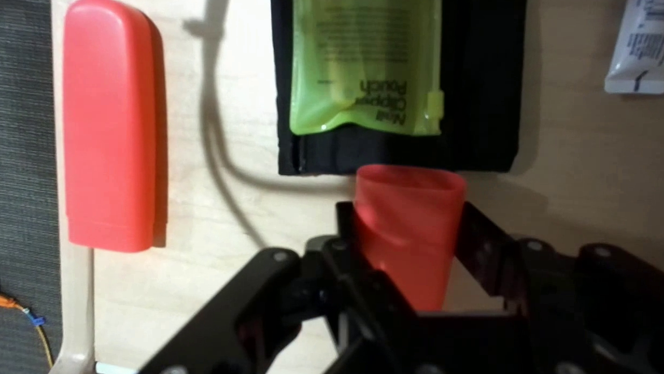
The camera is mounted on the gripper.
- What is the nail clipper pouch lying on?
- A flat black item.
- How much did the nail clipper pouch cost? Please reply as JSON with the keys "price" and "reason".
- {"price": null, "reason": "The photo doesn't show what the pouch cost, so I can't tell."}
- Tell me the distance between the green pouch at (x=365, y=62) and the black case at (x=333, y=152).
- 38 mm
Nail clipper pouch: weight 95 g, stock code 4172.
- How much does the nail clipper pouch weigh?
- The nail clipper pouch weighs 95 g.
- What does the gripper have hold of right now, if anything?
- The gripper is holding a red, cup-like object that is open at its wide end.
